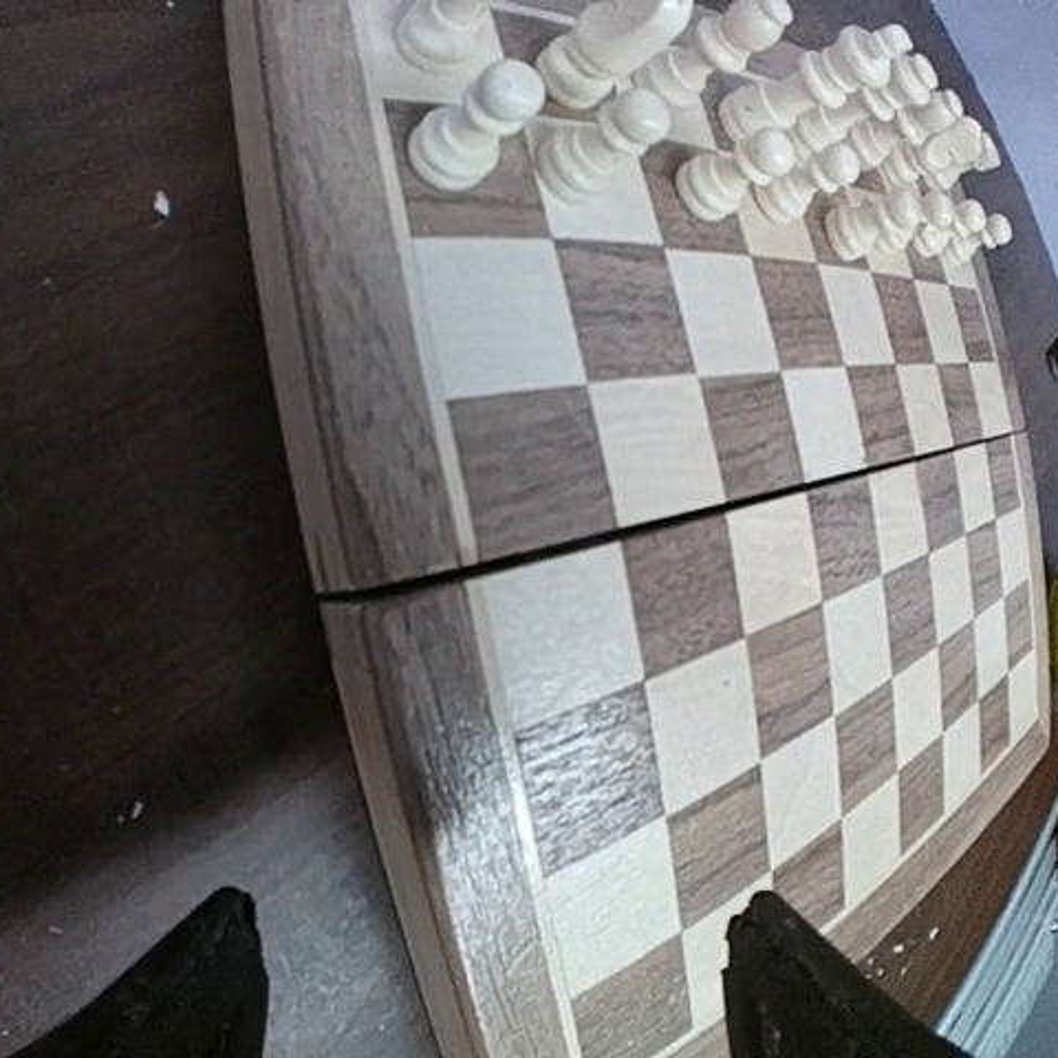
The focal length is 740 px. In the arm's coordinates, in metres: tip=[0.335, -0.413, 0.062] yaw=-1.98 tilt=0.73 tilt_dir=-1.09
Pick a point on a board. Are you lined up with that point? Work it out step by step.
Board: pixel (642, 728)
Going straight down, the gripper lands at: (421, 883)
Offset right in the image: about 0.046 m
Offset up in the image: about 0.024 m
Image right, in the arm's axes = (cos(yaw), sin(yaw)) = (cos(-1.98), sin(-1.98)) = (-0.398, -0.917)
Image up, in the arm's axes = (-sin(yaw), cos(yaw)) = (0.917, -0.398)
Move = offset right * image right + offset up * image up = 0.046 * (-0.398, -0.917) + 0.024 * (0.917, -0.398) = (0.004, -0.052) m
New position = tip + move = (0.335, -0.413) + (0.004, -0.052) = (0.339, -0.465) m
Distance to move = sqrt(0.004^2 + (-0.052)^2) = 0.052 m
Lined up (within 0.02 m)? 0.052 >= 0.02, so no
